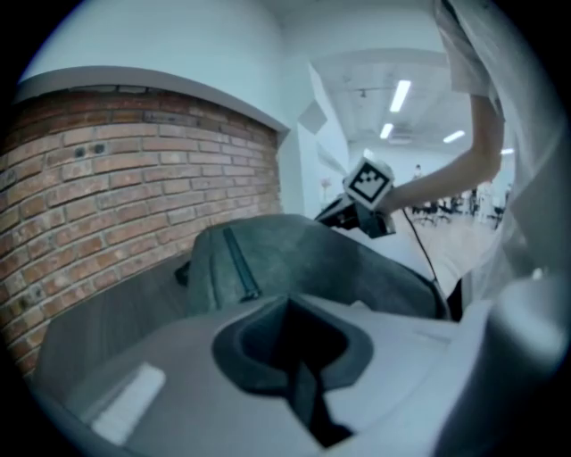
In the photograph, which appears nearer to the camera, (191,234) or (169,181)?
(169,181)

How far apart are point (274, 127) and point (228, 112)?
35.2cm

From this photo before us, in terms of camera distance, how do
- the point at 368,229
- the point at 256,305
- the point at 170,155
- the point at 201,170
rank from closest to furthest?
the point at 256,305 → the point at 368,229 → the point at 170,155 → the point at 201,170

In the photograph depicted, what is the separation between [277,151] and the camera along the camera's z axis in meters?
0.97

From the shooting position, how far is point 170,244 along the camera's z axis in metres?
0.42

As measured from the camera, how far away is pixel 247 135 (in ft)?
2.28

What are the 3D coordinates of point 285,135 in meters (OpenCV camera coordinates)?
(-0.002, -0.718, 0.901)

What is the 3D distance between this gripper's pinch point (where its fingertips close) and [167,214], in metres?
0.55

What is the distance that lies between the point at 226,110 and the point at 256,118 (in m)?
0.19

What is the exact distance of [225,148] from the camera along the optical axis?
1.926 feet

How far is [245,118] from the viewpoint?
656 mm

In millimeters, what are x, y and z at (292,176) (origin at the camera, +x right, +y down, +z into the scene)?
(46, -405, 983)

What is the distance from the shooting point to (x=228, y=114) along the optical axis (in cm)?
55.6

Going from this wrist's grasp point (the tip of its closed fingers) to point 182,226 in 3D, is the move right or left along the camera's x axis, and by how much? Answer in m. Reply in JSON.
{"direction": "left", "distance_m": 0.423}

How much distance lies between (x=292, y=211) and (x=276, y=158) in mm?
434

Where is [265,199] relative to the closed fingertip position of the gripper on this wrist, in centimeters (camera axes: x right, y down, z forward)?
(-15.0, -25.8, 79.1)

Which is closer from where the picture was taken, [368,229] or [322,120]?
[368,229]

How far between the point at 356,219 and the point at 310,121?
3.568 ft

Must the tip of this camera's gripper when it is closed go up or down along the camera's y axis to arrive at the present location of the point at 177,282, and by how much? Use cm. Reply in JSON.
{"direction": "down", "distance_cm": 9.1}

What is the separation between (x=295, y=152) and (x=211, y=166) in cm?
62.6

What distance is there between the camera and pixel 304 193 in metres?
1.00

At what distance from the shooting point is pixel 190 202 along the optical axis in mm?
481

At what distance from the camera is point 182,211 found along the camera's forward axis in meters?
0.46

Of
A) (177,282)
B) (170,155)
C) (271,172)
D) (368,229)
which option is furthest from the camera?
(271,172)

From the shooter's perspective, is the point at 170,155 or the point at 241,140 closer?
the point at 170,155

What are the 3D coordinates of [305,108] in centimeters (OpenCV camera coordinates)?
(13.8, -86.6, 76.4)

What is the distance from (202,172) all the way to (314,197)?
91.2 centimetres
